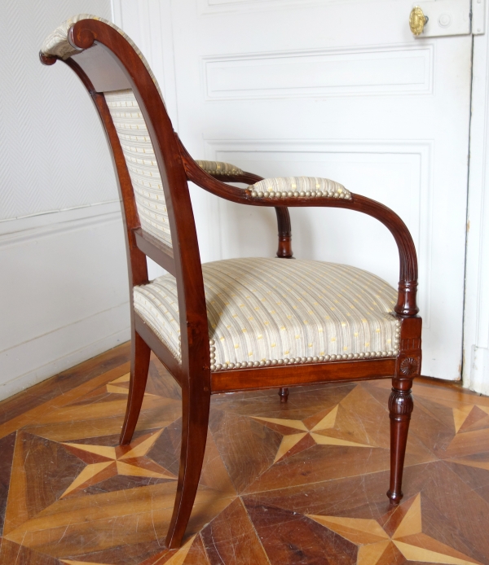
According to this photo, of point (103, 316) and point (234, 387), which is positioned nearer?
point (234, 387)

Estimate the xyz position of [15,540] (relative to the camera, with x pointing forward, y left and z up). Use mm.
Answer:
(1293, 485, -547)

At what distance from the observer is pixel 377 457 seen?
1.56 meters

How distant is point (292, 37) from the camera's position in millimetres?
1962

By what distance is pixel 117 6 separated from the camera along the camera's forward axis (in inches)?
90.7

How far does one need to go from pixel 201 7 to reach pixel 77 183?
76 centimetres

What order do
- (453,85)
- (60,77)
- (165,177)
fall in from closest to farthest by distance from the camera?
(165,177) → (453,85) → (60,77)

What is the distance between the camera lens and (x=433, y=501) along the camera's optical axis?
1.38 meters

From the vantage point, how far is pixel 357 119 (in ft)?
6.33

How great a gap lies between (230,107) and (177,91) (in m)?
0.24

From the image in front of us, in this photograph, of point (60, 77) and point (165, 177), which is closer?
point (165, 177)

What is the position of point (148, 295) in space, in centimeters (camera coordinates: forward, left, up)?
(138, 22, -3)

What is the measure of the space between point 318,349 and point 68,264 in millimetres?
1302

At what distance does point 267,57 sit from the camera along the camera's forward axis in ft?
6.63

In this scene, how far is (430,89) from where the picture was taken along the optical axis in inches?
70.9

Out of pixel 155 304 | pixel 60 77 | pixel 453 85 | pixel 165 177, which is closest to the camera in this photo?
pixel 165 177

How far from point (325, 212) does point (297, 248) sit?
168mm

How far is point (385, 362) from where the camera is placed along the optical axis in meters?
1.25

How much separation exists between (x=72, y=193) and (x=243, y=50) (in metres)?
0.79

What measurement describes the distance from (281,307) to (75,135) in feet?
4.42

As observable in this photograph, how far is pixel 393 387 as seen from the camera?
131 cm

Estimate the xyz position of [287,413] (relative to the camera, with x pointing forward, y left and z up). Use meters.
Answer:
(1.80, -0.13, -0.39)

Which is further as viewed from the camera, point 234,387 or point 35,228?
point 35,228
